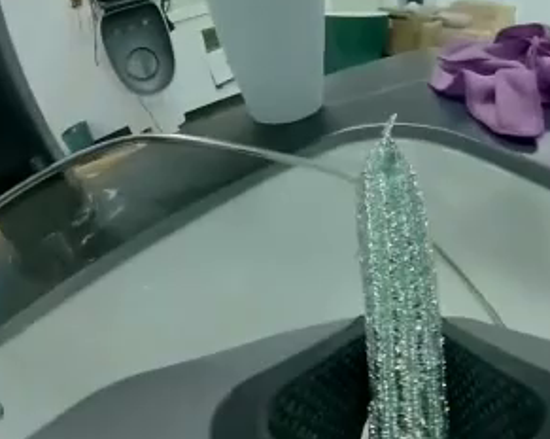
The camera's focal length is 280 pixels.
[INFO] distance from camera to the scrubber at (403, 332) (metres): 0.07
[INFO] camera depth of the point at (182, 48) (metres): 1.84
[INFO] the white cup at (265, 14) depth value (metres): 0.14
